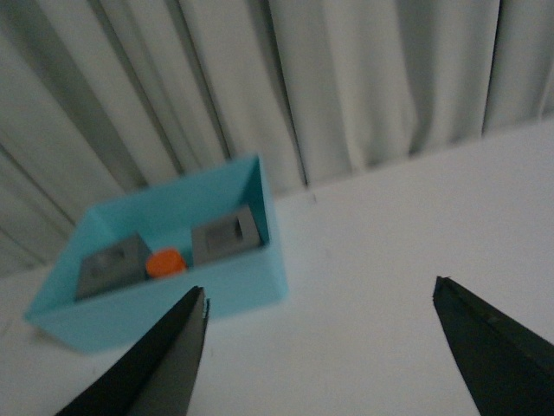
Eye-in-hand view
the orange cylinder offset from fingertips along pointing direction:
28.2 centimetres
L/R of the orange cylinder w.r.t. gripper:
Left
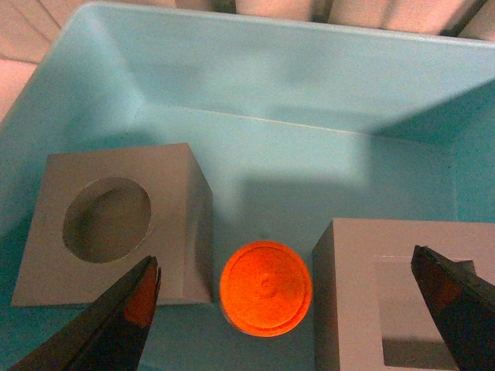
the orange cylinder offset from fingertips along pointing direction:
3.6 centimetres
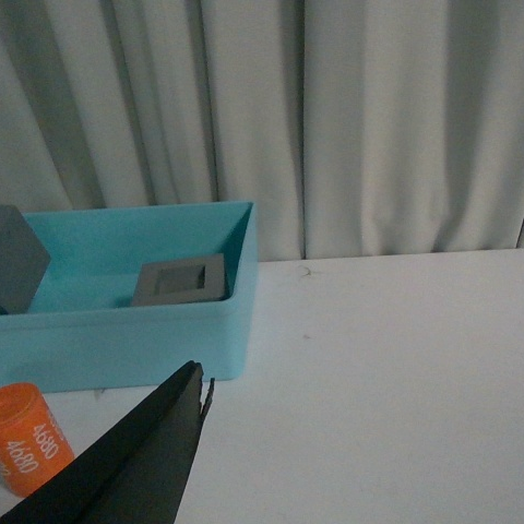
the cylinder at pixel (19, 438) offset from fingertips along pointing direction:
13.1 centimetres
